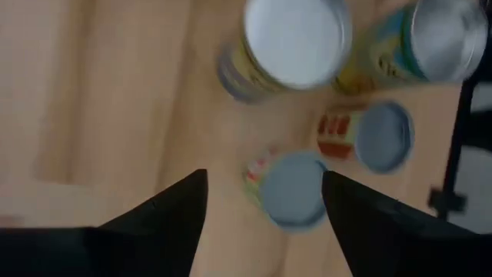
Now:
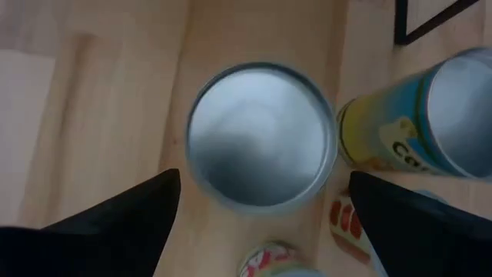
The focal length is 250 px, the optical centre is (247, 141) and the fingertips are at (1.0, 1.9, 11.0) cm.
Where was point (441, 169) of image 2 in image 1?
[415, 78]
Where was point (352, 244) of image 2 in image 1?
[336, 145]
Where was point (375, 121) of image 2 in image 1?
[368, 41]
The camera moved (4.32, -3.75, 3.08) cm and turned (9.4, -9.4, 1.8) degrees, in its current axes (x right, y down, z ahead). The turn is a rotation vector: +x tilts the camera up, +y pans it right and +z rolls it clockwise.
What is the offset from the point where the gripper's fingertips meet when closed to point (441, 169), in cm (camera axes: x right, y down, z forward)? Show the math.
In image 1: (415, 78)
Lens distortion: small
With the camera's turn undone = (415, 78) rotated by (-9.4, 9.4, -1.8) degrees = (474, 108)
Shift in y = 108 - 169 = -61 px
Pixels from centre = 108 - 141 = -33 px
Depth = (focal length * move down - pixels from centre * move ahead) / shift = (250 * (-3.75) - (-33) * 3.08) / (-61) = (-937.5 - (-101.64)) / (-61) = -835.86 / (-61) = 13.7 cm
Right of the camera: about 10.8 cm
Down from the camera: about 1.6 cm
Offset = (right, down, depth) - fingertips = (10.8, 1.6, 13.7) - (1.0, 1.9, 11.0) = (9.8, -0.3, 2.7) cm
Between the fingers? no
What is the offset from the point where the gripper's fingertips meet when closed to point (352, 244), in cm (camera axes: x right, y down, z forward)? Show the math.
In image 1: (336, 145)
Lens distortion: small
With the camera's turn undone = (336, 145) rotated by (-9.4, 9.4, -1.8) degrees = (388, 185)
Shift in y = 185 - 244 = -59 px
Pixels from centre = 185 - 141 = 44 px
Depth = (focal length * move down - pixels from centre * move ahead) / shift = (250 * (-3.75) - 44 * 3.08) / (-59) = (-937.5 - 135.52) / (-59) = -1073.02 / (-59) = 18.2 cm
Right of the camera: about 7.7 cm
Down from the camera: about 7.6 cm
Offset = (right, down, depth) - fingertips = (7.7, 7.6, 18.2) - (1.0, 1.9, 11.0) = (6.7, 5.7, 7.2) cm
Between the fingers? no
